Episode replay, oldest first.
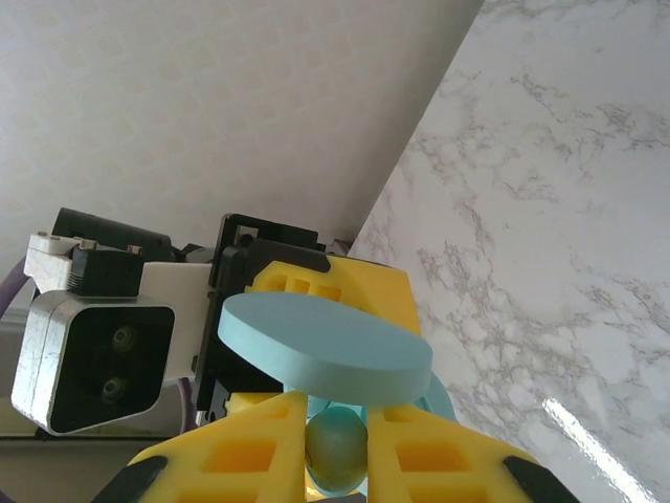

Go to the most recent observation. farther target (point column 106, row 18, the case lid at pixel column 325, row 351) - Point column 106, row 18.
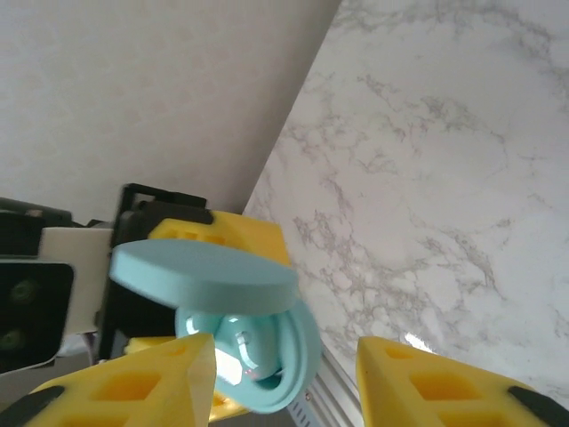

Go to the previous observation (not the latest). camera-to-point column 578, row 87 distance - 18 inches.
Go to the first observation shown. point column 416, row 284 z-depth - 24 inches.
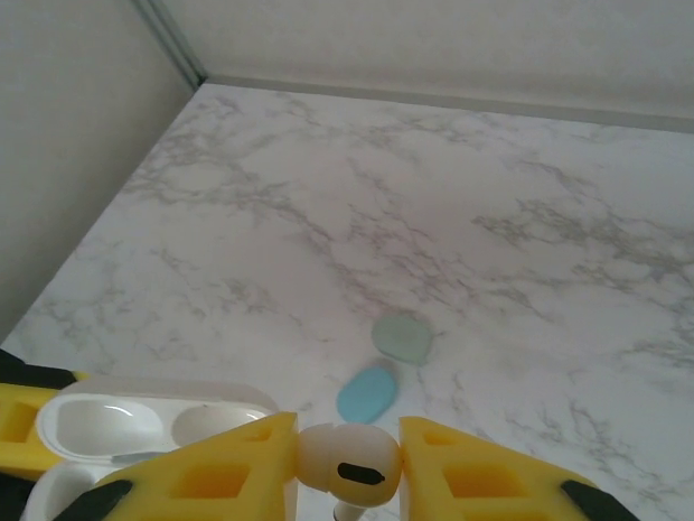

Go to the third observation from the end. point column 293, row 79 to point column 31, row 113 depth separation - 4 inches.
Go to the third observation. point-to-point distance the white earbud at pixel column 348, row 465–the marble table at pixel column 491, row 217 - 18 inches.
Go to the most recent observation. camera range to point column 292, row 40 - 26 inches.
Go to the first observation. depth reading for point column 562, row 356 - 16 inches.
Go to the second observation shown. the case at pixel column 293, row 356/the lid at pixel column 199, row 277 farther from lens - The case.
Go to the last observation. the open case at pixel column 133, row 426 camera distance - 4 inches.
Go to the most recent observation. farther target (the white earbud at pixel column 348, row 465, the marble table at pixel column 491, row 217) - The marble table.
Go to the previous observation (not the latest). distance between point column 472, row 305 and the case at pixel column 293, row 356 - 13 inches.
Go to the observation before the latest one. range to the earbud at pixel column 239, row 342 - 4 inches.
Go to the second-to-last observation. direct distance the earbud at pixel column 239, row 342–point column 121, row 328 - 3 inches.
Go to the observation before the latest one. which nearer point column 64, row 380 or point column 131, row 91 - Point column 64, row 380.
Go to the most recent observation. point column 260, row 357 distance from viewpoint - 19 inches.
